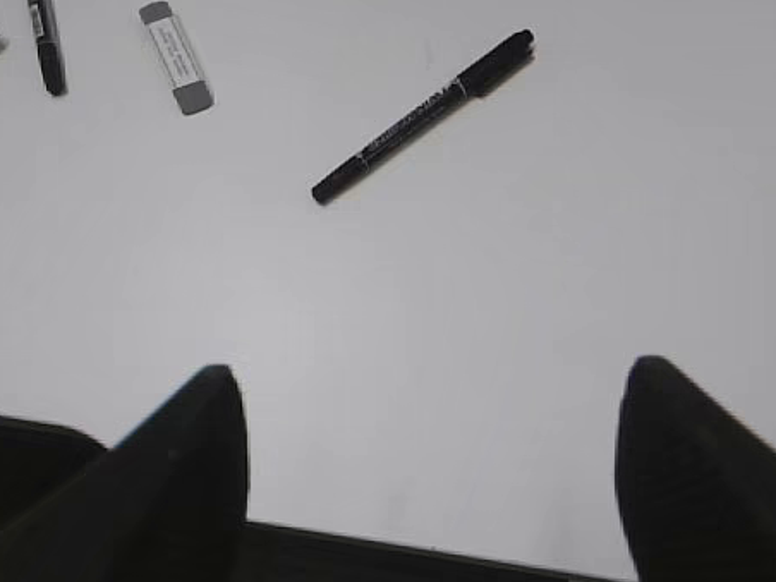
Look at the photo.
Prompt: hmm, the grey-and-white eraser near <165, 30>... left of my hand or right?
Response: Left.

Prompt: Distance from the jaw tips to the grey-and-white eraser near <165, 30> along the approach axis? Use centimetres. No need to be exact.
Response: 33 centimeters.

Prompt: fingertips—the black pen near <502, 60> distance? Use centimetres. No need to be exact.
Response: 31 centimeters.

